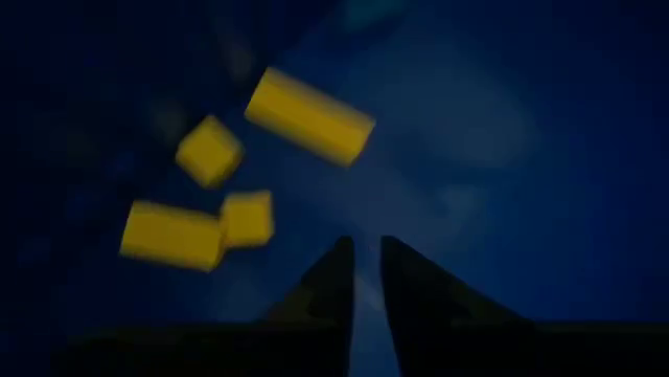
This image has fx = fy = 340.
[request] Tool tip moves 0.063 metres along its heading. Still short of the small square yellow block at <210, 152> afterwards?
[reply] Yes.
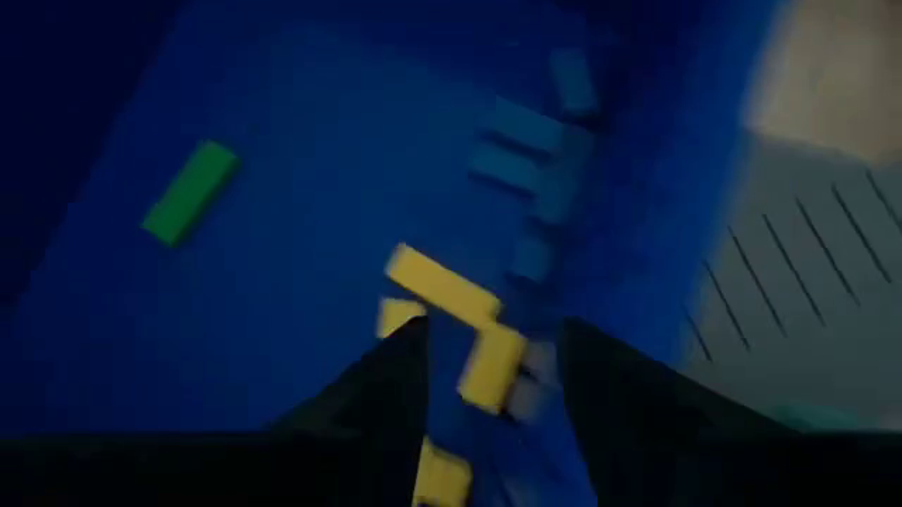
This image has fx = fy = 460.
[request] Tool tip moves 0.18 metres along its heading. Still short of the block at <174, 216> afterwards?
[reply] Yes.
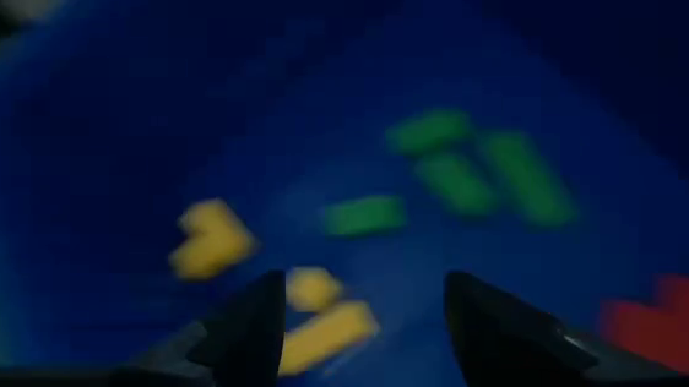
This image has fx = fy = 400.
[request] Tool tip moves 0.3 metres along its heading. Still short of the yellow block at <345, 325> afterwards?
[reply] No.
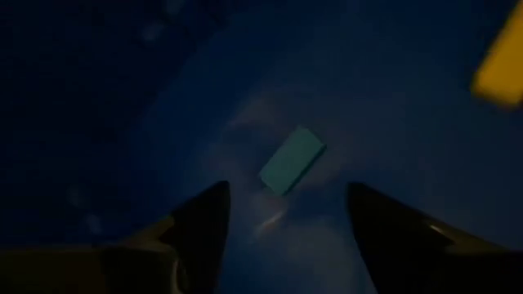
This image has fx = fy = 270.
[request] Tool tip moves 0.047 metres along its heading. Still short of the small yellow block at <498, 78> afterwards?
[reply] Yes.
